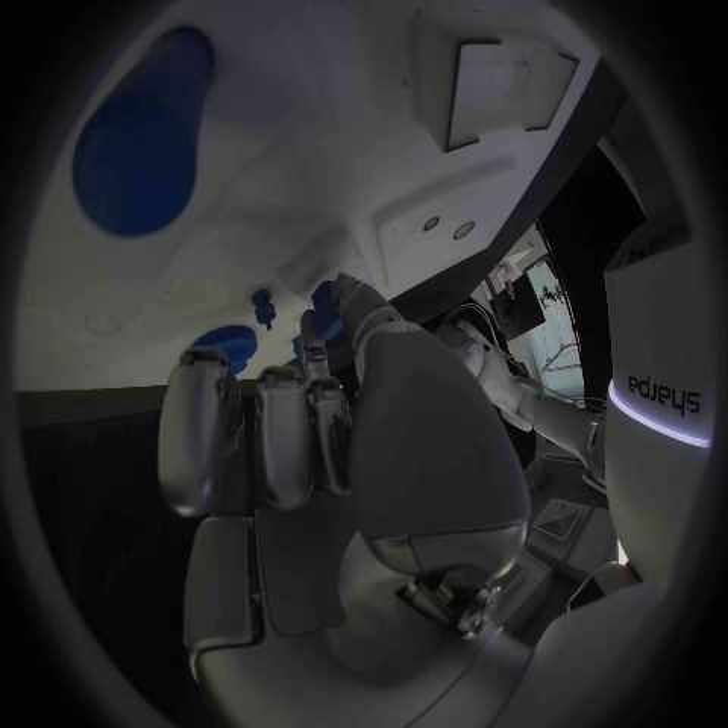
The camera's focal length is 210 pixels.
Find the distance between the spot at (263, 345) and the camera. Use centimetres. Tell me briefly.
Measured from the camera, the spot at (263, 345) is 20.6 cm away.
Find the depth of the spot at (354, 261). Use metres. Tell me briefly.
The distance between the lens and the spot at (354, 261) is 0.138 m.
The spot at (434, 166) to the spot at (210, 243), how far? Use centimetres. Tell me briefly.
The 3D distance between the spot at (434, 166) and the spot at (210, 243) comes to 11.8 cm.
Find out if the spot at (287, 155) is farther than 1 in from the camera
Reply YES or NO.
YES.
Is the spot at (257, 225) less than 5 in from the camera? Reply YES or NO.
YES.
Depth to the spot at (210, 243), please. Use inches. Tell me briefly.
The distance between the lens and the spot at (210, 243) is 2.9 in.
